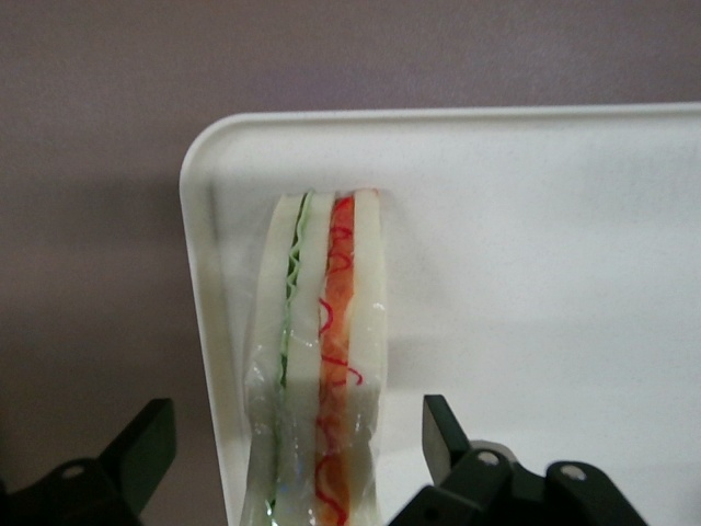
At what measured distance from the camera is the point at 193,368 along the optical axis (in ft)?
0.771

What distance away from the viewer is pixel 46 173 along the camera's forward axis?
20.7 cm

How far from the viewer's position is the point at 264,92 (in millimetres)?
194

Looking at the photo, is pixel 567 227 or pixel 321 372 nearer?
pixel 321 372

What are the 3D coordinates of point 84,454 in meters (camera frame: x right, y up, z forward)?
(-0.161, -0.111, 0.253)

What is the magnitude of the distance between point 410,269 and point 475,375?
0.229 feet

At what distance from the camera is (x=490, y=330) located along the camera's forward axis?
0.221m

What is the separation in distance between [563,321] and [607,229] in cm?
5.0

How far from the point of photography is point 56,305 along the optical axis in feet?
0.744

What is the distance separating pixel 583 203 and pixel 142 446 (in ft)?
0.676

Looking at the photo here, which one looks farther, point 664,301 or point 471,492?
point 664,301

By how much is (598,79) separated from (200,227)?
196mm

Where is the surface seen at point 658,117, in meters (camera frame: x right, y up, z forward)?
(0.138, 0.068, 0.191)

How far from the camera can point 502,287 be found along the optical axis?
21.4 cm

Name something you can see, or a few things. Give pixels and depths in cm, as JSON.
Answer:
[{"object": "cream tray", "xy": [527, 220], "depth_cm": 20.5}, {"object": "sandwich", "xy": [330, 329], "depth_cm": 15.0}]

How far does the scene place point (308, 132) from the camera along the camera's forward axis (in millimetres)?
197

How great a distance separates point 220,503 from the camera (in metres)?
0.260
